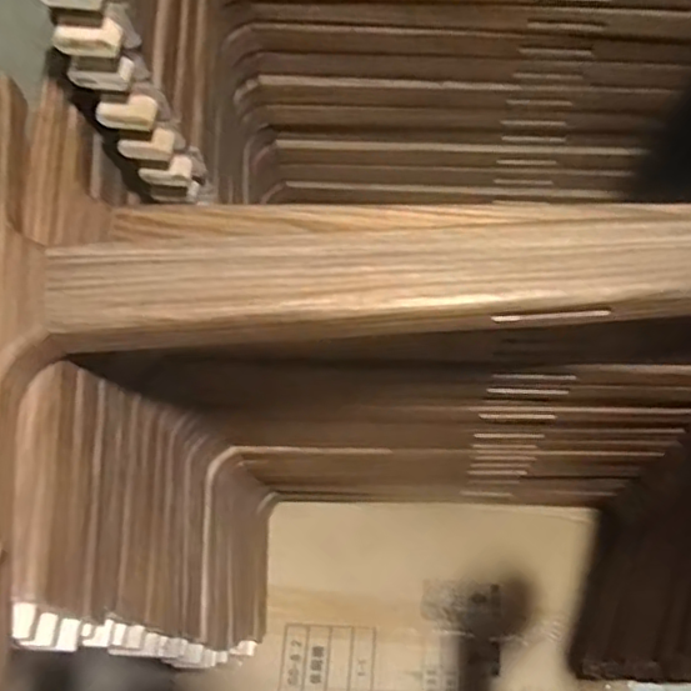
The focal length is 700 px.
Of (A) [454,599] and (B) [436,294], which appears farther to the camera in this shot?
(A) [454,599]

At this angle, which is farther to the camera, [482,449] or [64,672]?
[64,672]

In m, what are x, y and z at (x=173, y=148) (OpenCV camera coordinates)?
(-0.165, -0.189, 0.747)

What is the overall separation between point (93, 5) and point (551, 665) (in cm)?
119.2

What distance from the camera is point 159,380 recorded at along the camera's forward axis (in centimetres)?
76.3

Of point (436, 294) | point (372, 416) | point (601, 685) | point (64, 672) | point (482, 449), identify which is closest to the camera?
point (436, 294)

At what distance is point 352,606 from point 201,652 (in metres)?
0.440

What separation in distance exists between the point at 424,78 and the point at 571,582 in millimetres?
921

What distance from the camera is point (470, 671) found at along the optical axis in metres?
1.201

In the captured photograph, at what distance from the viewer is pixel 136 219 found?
2.157ft

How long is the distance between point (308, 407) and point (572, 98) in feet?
1.891

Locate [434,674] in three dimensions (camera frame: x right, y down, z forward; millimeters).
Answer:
(162, 602, 1207)

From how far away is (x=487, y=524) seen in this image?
1.406 meters

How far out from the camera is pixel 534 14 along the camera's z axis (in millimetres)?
911

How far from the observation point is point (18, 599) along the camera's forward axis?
501 millimetres

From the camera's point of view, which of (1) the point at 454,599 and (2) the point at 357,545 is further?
(2) the point at 357,545

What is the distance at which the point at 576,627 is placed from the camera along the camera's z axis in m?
1.239

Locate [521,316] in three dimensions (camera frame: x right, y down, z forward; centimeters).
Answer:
(14.1, -2.1, 55.4)

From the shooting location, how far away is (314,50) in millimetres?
1002

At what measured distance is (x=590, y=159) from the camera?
3.663ft

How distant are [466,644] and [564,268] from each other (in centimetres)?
90.7

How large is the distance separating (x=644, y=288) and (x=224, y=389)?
0.486 meters

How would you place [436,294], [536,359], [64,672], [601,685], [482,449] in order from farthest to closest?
[64,672]
[601,685]
[482,449]
[536,359]
[436,294]
